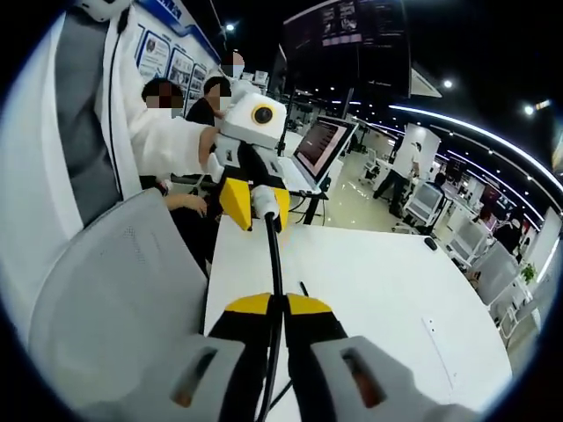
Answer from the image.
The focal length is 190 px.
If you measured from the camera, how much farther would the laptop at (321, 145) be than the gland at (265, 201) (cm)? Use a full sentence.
Relative to the gland at (265, 201), the laptop at (321, 145) is further back by 46.5 cm.
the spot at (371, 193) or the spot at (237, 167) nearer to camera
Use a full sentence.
Of the spot at (371, 193) and the spot at (237, 167), the shallower in depth is the spot at (237, 167).
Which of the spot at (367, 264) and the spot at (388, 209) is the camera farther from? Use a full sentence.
Seen from the camera, of the spot at (367, 264) and the spot at (388, 209) the further one is the spot at (388, 209).
